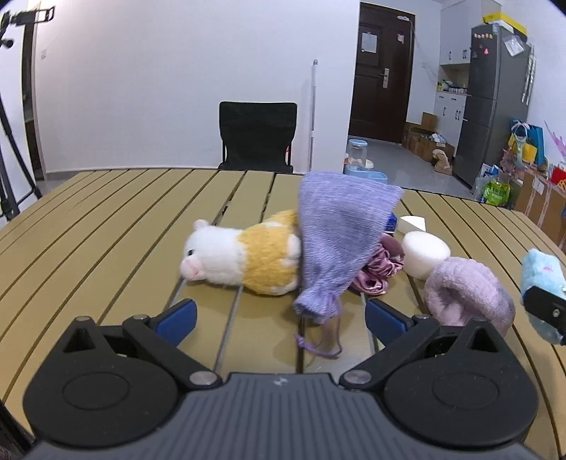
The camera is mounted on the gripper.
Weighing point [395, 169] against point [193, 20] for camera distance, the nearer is point [193, 20].
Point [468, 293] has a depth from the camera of 18 cm.
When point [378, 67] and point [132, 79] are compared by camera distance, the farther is point [378, 67].
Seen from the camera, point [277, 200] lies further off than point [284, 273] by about 20 cm.
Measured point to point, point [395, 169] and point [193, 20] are 225 cm apart.
